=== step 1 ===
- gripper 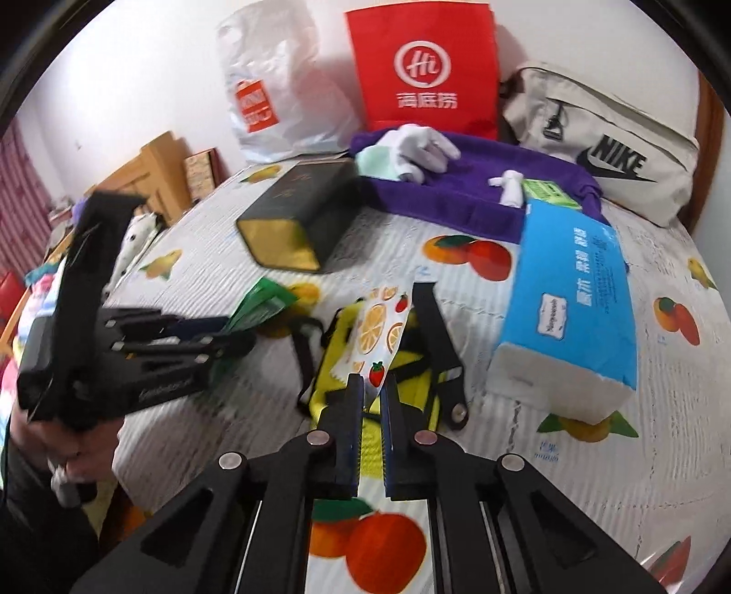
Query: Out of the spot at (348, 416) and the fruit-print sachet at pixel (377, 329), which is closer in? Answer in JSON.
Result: {"estimate": "spot at (348, 416)"}
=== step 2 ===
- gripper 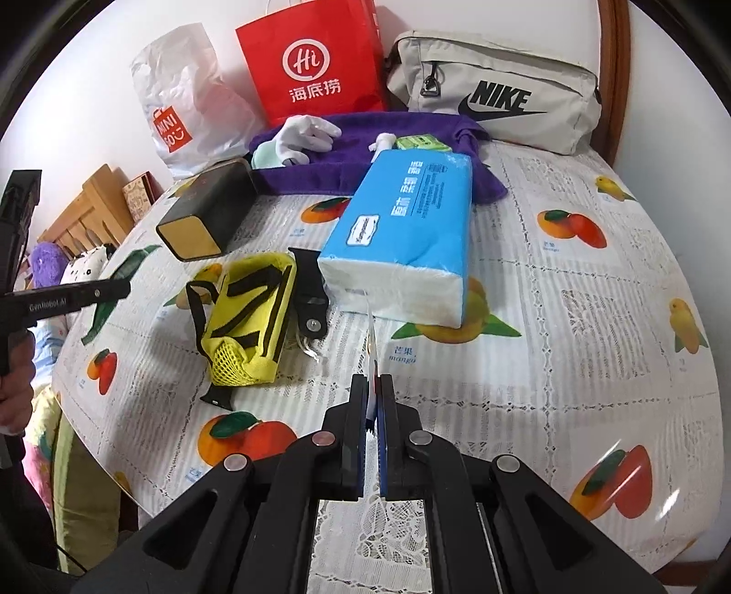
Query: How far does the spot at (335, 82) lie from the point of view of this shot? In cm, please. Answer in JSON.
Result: {"estimate_cm": 36.3}
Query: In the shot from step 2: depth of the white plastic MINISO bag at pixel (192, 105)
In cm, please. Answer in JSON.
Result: {"estimate_cm": 31.8}
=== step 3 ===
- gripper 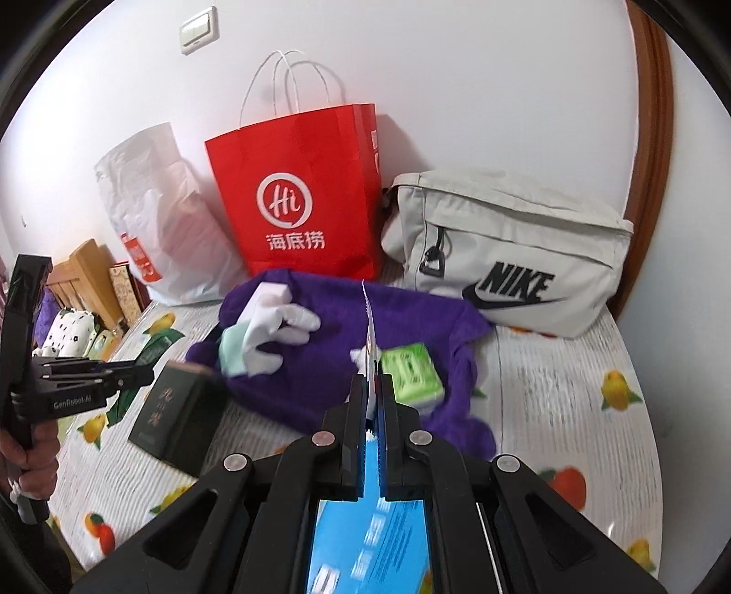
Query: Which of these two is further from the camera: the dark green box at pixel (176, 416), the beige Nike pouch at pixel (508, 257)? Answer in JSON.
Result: {"estimate": "beige Nike pouch"}
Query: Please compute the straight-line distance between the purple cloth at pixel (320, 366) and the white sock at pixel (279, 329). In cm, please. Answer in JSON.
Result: {"estimate_cm": 6.8}
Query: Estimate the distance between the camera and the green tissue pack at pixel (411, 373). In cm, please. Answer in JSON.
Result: {"estimate_cm": 28.5}
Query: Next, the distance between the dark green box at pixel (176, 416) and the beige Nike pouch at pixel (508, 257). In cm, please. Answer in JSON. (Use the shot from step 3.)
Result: {"estimate_cm": 40.7}
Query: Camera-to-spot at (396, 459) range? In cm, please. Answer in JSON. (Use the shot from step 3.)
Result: {"estimate_cm": 6.6}
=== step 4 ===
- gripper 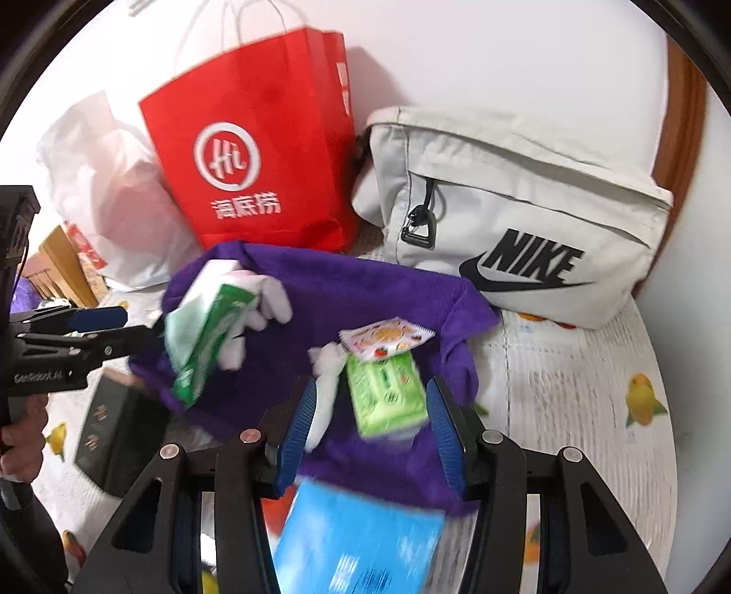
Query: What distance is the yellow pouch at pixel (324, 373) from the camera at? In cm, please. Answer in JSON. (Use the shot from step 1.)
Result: {"estimate_cm": 16.0}
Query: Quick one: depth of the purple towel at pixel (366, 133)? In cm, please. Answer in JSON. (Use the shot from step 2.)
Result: {"estimate_cm": 40.0}
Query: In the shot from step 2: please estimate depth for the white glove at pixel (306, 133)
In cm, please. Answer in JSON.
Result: {"estimate_cm": 33.1}
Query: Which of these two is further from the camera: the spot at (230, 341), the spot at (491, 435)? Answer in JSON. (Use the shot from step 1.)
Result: {"estimate": "spot at (230, 341)"}
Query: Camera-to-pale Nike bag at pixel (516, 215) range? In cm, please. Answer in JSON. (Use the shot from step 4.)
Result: {"estimate_cm": 20.4}
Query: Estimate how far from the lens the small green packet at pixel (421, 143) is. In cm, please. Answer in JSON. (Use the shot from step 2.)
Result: {"estimate_cm": 29.7}
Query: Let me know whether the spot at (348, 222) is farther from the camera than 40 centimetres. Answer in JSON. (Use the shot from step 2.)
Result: {"estimate": false}
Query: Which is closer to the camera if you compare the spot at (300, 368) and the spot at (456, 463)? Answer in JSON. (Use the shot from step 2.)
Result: {"estimate": "spot at (456, 463)"}
